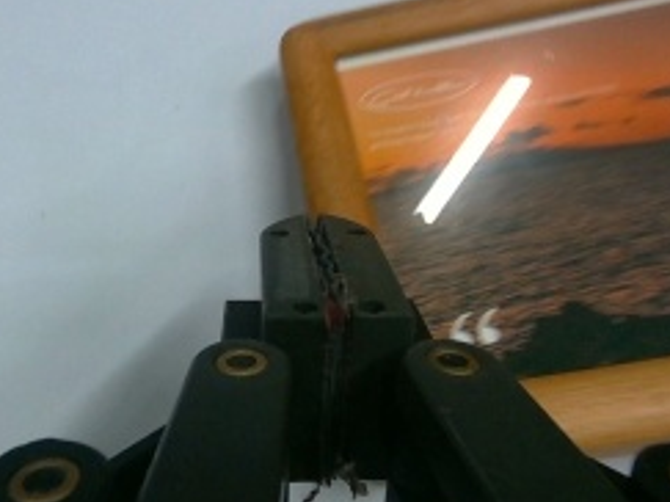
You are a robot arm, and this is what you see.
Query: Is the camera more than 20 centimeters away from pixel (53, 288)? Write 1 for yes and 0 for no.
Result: 0
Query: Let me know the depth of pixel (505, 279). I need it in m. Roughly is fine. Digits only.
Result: 0.14
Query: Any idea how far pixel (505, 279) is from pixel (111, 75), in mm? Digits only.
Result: 124
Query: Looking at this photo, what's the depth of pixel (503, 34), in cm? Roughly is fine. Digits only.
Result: 17
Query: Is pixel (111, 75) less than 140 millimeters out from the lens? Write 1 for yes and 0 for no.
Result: 0
